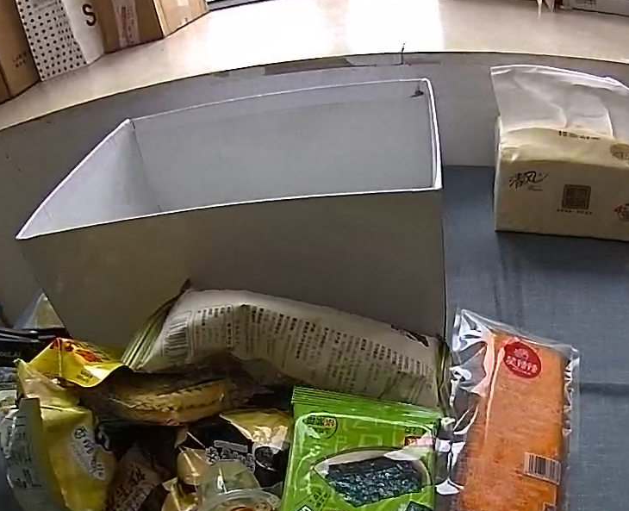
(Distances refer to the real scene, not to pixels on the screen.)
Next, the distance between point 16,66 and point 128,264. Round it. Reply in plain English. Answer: roughly 72 centimetres
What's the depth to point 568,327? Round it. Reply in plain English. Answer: Roughly 34 centimetres.
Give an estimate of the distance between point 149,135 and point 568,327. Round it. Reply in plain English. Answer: It comes to 42 centimetres.
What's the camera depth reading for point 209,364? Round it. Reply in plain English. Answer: 30 centimetres, roughly.
